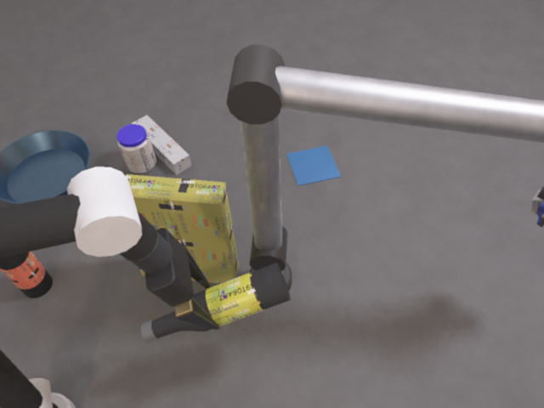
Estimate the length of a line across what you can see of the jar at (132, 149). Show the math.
Real span ≈ 6.9 cm
Endpoints: (122, 153), (150, 143)
Apparent span = √((150 − 122)² + (153 − 143)²) = 30 px
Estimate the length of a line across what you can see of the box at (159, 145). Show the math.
Real span ≈ 5.3 cm
Endpoints: (154, 151), (169, 136)
Apparent span = √((169 − 154)² + (151 − 136)²) = 21 px
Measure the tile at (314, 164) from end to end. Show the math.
Real span ≈ 10.5 cm
Endpoints: (292, 169), (333, 161)
Apparent span = √((333 − 292)² + (169 − 161)²) = 42 px
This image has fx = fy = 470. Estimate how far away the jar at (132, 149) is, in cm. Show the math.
Depth = focal length × real span / apparent span = 470 × 6.9 / 30 = 108.1 cm
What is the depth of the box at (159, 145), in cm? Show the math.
Depth = focal length × real span / apparent span = 470 × 5.3 / 21 = 118.6 cm
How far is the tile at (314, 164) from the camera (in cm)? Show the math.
Depth = focal length × real span / apparent span = 470 × 10.5 / 42 = 117.5 cm
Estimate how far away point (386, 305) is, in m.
0.932
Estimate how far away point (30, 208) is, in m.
0.444
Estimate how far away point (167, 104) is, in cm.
132.3
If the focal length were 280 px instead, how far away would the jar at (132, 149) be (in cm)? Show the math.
Depth = focal length × real span / apparent span = 280 × 6.9 / 30 = 64.4 cm
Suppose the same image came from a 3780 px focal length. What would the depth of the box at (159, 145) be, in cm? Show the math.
Depth = focal length × real span / apparent span = 3780 × 5.3 / 21 = 954.0 cm
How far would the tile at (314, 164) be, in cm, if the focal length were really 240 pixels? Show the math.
Depth = focal length × real span / apparent span = 240 × 10.5 / 42 = 60.0 cm
